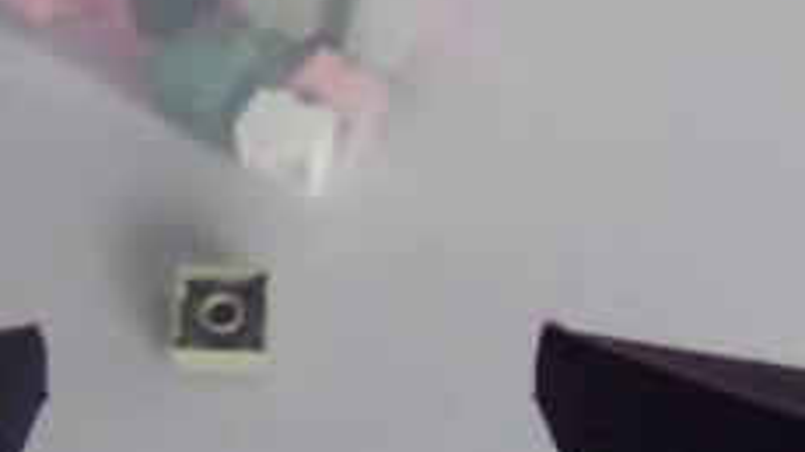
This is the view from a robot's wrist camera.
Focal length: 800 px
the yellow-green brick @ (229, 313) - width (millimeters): 33
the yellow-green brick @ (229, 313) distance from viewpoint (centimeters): 25.9
